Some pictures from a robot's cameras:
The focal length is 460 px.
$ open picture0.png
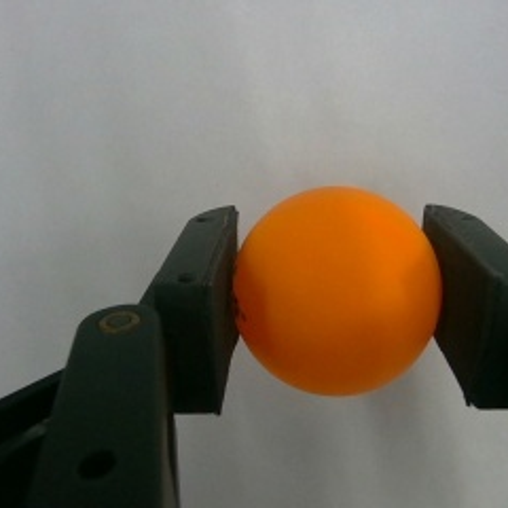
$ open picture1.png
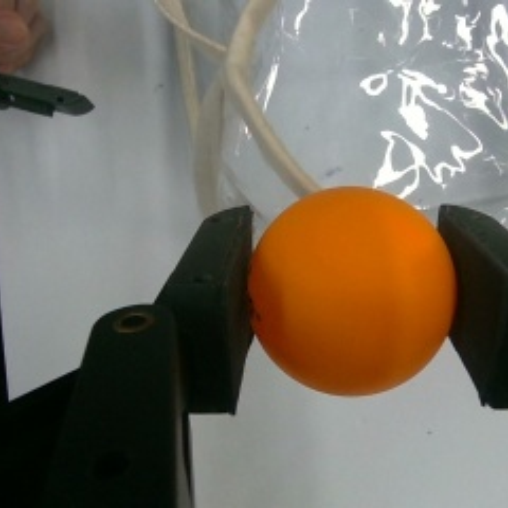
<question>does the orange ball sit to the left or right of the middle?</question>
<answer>right</answer>
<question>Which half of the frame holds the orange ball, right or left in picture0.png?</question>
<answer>right</answer>
